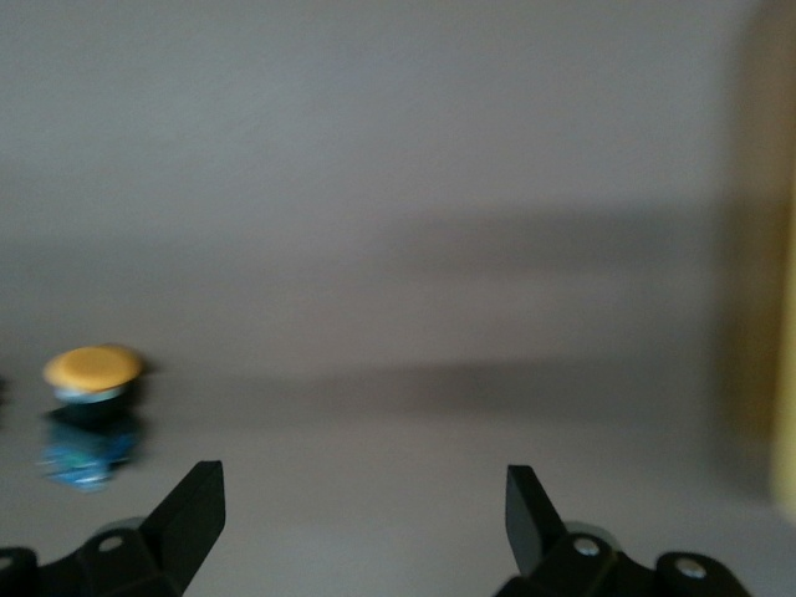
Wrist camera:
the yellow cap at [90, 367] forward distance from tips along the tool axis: 10.3 cm.
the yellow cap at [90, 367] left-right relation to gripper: Left.
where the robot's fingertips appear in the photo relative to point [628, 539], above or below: Above.
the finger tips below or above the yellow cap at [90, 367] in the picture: Below.
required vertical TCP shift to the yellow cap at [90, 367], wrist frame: 1.1 cm up.
